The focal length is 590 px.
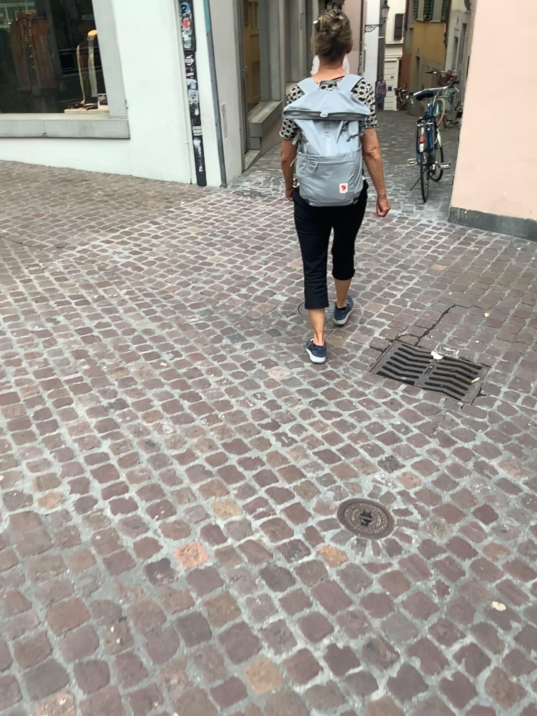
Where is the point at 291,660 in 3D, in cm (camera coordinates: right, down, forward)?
(6, 84, 161)

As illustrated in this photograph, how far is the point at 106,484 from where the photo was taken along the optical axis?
2.18m

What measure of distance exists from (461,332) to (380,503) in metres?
1.54

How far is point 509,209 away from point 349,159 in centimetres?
246

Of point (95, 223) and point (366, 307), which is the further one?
point (95, 223)

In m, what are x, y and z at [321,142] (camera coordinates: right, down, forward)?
(0.23, -0.89, 2.55)

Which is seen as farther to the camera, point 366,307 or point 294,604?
point 366,307

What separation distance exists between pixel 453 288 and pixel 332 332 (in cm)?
102

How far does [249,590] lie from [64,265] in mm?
2919

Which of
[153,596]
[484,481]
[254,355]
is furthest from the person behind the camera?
[254,355]

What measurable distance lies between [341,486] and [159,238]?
2920 mm

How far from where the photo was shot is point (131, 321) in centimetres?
339

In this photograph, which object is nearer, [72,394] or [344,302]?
[72,394]

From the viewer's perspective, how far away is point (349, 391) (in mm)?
2861

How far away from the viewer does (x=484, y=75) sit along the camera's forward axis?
14.2 feet

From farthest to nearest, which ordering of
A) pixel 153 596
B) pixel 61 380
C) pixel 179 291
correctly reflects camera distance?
pixel 179 291, pixel 61 380, pixel 153 596

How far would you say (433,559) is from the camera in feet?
6.46

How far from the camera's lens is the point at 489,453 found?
8.17 feet

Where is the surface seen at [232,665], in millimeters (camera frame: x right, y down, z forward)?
(-94, 842, 1587)

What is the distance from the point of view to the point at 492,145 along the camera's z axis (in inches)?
176

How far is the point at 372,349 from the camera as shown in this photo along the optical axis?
324 cm

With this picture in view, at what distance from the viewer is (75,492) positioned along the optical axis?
213cm

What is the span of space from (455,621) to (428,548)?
28 cm
